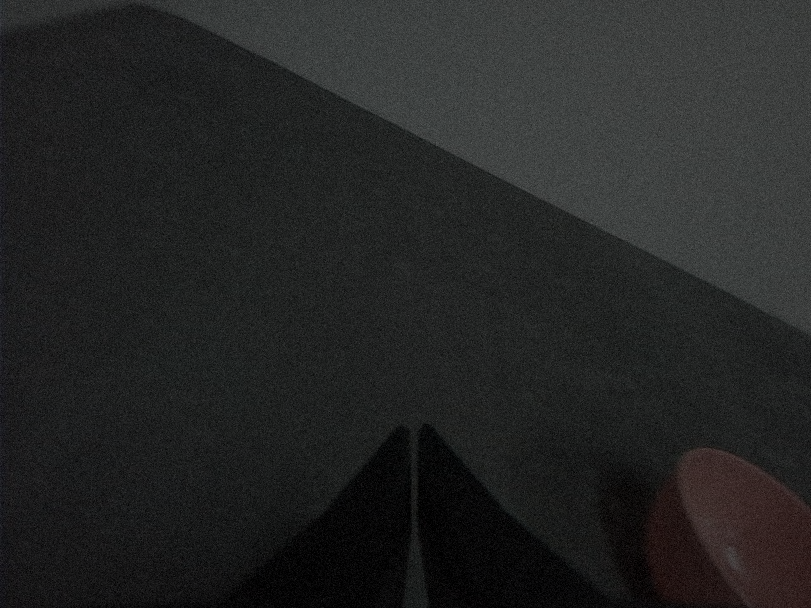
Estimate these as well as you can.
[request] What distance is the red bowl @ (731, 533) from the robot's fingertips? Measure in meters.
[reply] About 0.290 m.
